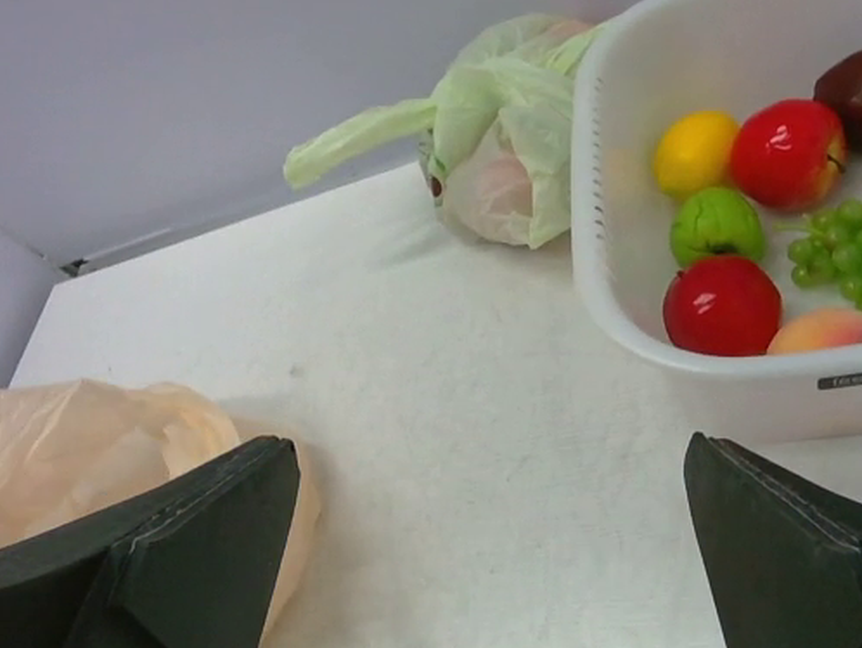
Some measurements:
How much lateral travel brings the tool tip in line with the red fruit at (724, 305)?
[A] 6.0 inches right
[B] 6.0 inches left
=> A
You're trying to reach the peach. Move left or right?
[A] right
[B] left
=> A
Tool tip moves 10 inches along its heading. Still short of the peach afterwards?
[A] No
[B] Yes
=> A
What is the distance between the camera and the red fruit at (724, 305)?
[A] 17.2 inches
[B] 28.8 inches
=> A
